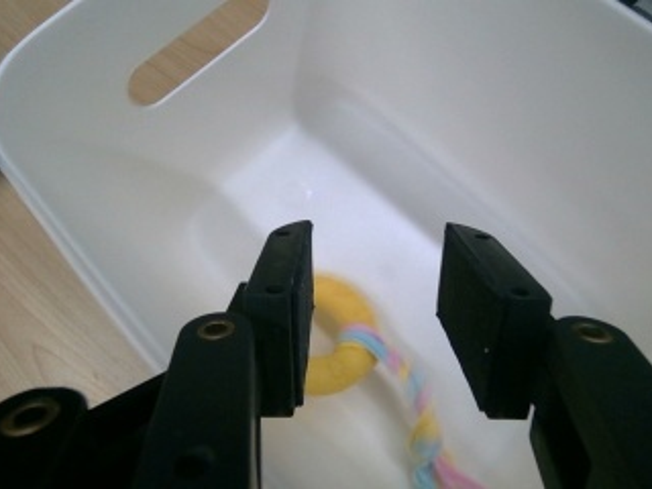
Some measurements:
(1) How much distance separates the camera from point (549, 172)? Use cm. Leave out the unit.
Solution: 22.2
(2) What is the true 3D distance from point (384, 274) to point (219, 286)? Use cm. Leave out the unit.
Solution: 10.1
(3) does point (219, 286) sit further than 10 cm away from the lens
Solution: Yes
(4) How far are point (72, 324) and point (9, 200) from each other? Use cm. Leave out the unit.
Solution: 9.8
